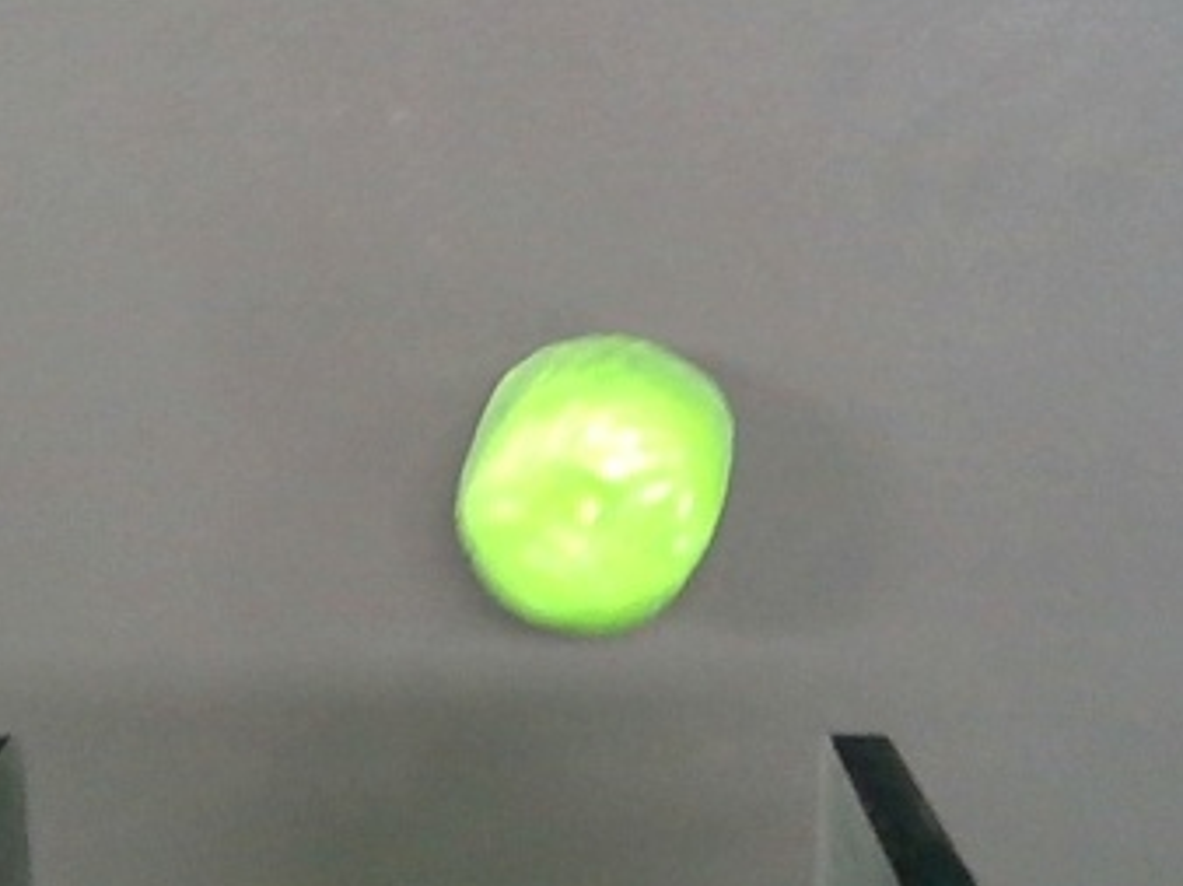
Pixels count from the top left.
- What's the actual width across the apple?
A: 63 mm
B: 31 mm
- A
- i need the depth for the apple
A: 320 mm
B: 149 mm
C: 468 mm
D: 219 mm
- A
